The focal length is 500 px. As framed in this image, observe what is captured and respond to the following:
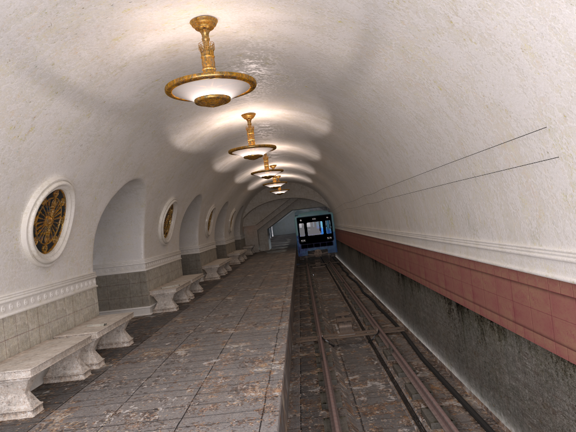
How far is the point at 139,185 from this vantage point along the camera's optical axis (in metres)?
10.1

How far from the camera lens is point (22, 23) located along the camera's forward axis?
4.23 meters

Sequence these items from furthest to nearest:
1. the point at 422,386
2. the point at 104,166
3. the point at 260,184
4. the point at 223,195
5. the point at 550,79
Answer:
the point at 260,184
the point at 223,195
the point at 104,166
the point at 422,386
the point at 550,79

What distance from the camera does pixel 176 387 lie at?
556cm

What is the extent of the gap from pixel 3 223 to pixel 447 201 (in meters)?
5.51

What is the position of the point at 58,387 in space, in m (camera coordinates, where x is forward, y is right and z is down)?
(6.10, -2.80, 2.10)

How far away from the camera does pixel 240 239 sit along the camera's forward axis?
29.0 meters

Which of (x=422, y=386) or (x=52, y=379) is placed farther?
(x=422, y=386)

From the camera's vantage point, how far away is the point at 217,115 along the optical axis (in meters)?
9.81

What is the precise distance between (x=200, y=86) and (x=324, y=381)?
5.12 metres

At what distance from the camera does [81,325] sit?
7.43 metres

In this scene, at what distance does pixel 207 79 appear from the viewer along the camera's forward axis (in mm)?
5070

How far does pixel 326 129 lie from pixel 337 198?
1114cm

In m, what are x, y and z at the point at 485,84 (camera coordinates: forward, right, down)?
(4.14, 1.64, -1.09)

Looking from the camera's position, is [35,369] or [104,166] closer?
[35,369]

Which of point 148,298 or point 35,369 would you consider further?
point 148,298

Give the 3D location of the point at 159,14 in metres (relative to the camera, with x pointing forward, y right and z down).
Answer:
(5.13, -1.32, -2.07)

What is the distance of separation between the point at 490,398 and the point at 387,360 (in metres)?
2.82

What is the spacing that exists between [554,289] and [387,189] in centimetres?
633

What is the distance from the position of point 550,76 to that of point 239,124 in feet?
27.8

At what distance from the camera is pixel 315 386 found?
321 inches

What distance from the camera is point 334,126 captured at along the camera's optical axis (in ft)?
32.5

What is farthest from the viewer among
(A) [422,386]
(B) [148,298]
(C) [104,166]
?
(B) [148,298]
